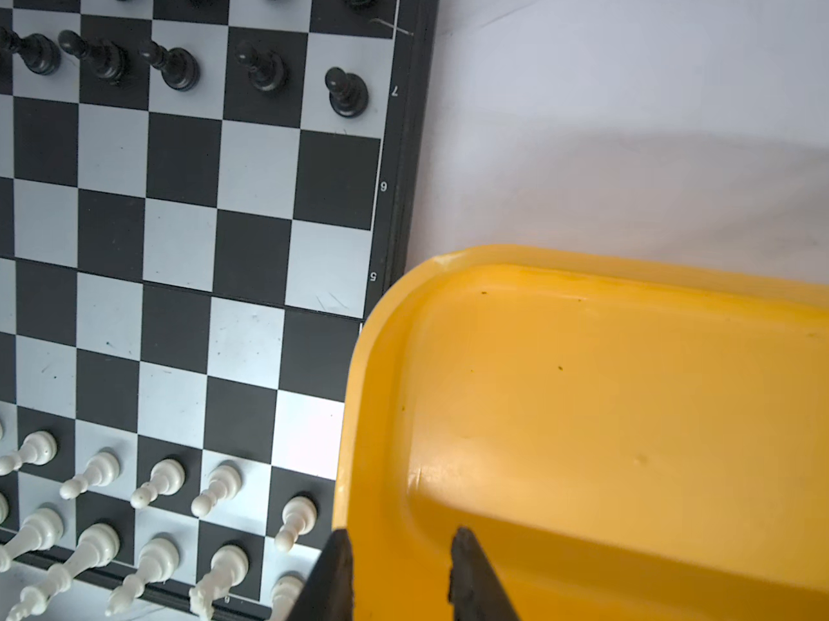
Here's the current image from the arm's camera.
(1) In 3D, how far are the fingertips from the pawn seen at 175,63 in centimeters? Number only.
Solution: 18.9
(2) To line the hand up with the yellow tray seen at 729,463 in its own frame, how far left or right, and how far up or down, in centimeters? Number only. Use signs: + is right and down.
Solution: [14.6, 5.3]
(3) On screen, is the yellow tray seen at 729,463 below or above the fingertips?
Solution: above
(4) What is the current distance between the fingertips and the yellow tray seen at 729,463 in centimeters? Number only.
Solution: 17.3
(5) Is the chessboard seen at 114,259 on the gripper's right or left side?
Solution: left
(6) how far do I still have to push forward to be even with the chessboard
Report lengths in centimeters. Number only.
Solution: 13.2
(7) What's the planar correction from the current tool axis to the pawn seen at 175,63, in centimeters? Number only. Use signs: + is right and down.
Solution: [-8.8, -9.2]
